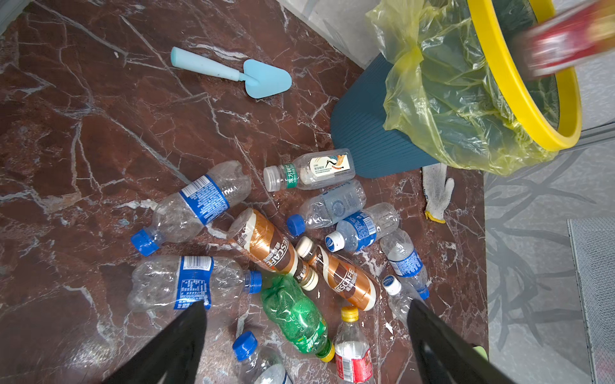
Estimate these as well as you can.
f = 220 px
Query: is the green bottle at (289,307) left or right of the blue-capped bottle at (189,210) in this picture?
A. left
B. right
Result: B. right
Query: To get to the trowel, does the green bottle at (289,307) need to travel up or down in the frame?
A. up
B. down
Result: A. up
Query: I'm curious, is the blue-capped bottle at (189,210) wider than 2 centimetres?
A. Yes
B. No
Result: A. Yes
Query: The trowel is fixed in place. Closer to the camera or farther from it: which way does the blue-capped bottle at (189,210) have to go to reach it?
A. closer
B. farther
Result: B. farther
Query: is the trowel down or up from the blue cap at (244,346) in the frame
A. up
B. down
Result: A. up
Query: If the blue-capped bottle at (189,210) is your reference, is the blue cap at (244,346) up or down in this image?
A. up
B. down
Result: B. down
